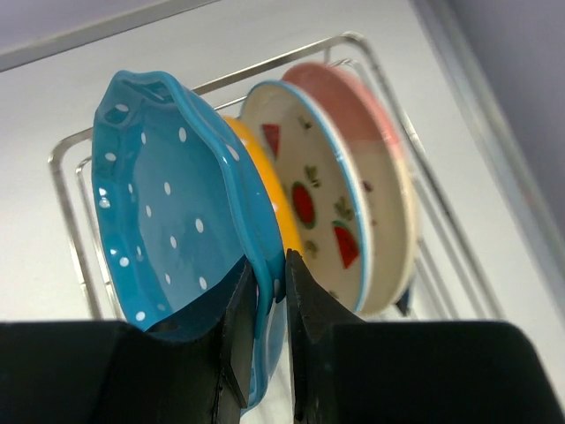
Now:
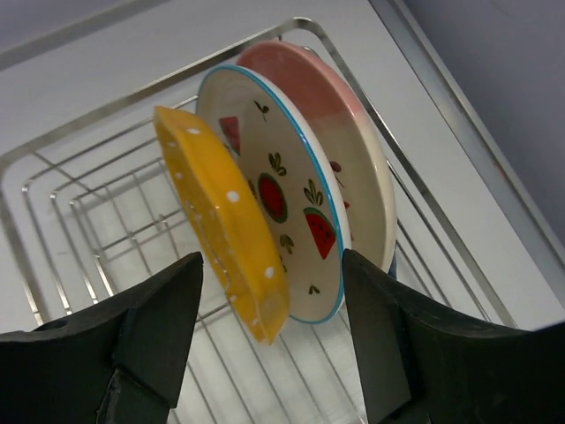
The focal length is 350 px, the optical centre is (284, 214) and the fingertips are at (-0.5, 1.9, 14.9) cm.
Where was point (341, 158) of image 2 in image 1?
[373, 179]
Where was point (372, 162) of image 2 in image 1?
[401, 190]
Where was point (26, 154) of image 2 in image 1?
[83, 139]
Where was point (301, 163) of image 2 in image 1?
[335, 181]
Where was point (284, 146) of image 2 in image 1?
[321, 162]
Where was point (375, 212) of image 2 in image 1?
[398, 233]
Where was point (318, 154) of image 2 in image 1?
[352, 176]
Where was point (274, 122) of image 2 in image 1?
[314, 138]
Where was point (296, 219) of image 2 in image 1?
[324, 228]
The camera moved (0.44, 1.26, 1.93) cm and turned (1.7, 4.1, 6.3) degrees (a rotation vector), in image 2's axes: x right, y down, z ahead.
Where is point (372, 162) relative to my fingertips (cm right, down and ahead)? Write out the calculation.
In image 1: (401, 190)
Lens distortion: small
With the camera's turn undone = (401, 190) rotated by (-1.7, -4.1, -6.3) degrees = (371, 190)
Shift in y = 190 - 162 = 28 px
Pixels from centre = 190 - 214 = -24 px
Depth = (focal length * move down - pixels from centre * move ahead) / shift = (350 * 1.26 - (-24) * 1.93) / 28 = (441 - (-46.32)) / 28 = 487.32 / 28 = 17.4 cm
Right of the camera = (x - centre x) * depth / focal length = (372 - 284) * 17.4 / 350 = 4.4 cm
Down from the camera = (y - centre y) * depth / focal length = (162 - 214) * 17.4 / 350 = -2.6 cm
Offset = (right, down, depth) - fingertips = (4.4, -2.6, 17.4) - (-0.5, 1.9, 14.9) = (4.9, -4.5, 2.5) cm
Between the fingers? no
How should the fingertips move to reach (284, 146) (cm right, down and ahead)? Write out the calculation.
In image 1: (321, 162)
Lens distortion: small
With the camera's turn undone = (321, 162) rotated by (-1.7, -4.1, -6.3) degrees = (290, 170)
Shift in y = 170 - 146 = 24 px
Pixels from centre = 170 - 214 = -44 px
Depth = (focal length * move down - pixels from centre * move ahead) / shift = (350 * 1.26 - (-44) * 1.93) / 24 = (441 - (-84.92)) / 24 = 525.92 / 24 = 21.9 cm
Right of the camera = (x - centre x) * depth / focal length = (284 - 284) * 21.9 / 350 = 0.0 cm
Down from the camera = (y - centre y) * depth / focal length = (146 - 214) * 21.9 / 350 = -4.3 cm
Offset = (right, down, depth) - fingertips = (0.0, -4.3, 21.9) - (-0.5, 1.9, 14.9) = (0.5, -6.2, 7.0) cm
Between the fingers? no
